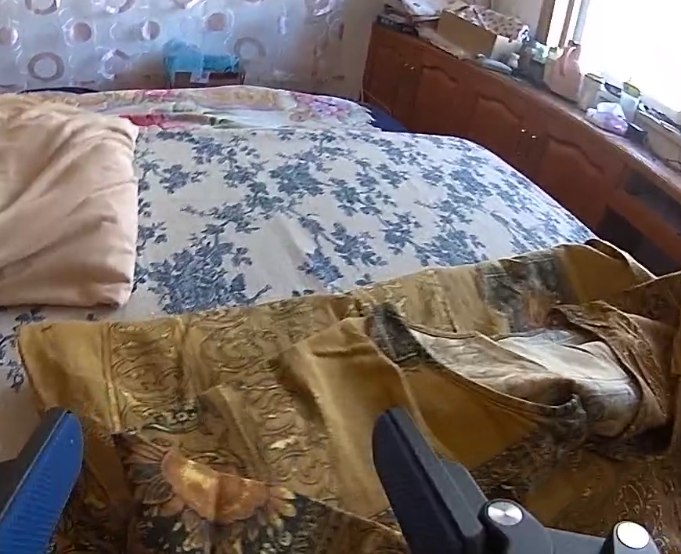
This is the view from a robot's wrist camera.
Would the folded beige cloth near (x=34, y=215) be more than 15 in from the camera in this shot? No
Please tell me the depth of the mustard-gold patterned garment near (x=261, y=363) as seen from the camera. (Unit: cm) 21.2 cm or so.
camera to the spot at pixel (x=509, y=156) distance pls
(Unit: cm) It's about 169.8 cm away.
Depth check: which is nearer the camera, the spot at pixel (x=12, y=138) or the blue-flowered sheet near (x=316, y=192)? The spot at pixel (x=12, y=138) sits closer.
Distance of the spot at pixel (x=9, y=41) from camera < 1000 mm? No
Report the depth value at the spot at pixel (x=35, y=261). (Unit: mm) It's 236 mm away.
